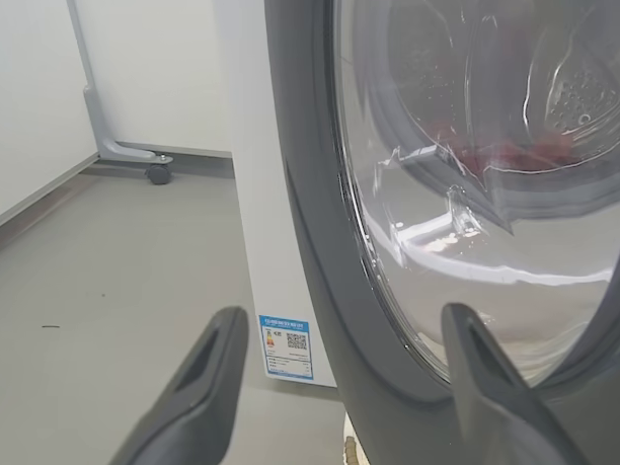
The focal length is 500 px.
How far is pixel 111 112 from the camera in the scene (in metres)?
1.196

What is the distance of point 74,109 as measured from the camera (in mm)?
1142

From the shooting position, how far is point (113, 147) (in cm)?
120.0

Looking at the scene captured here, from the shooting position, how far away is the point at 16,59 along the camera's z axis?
995 mm

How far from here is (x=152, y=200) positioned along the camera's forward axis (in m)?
1.025

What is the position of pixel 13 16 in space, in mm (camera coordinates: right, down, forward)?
(-559, -409, 981)

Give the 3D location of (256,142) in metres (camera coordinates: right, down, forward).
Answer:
(-0.049, -0.086, 0.489)

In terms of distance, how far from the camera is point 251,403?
1.927 feet

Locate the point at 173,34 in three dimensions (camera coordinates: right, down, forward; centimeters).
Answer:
(-27.7, -40.7, 106.3)

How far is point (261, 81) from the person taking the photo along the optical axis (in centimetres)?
45.2

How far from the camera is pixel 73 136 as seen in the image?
45.17 inches

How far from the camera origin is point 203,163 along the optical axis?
117.5 cm
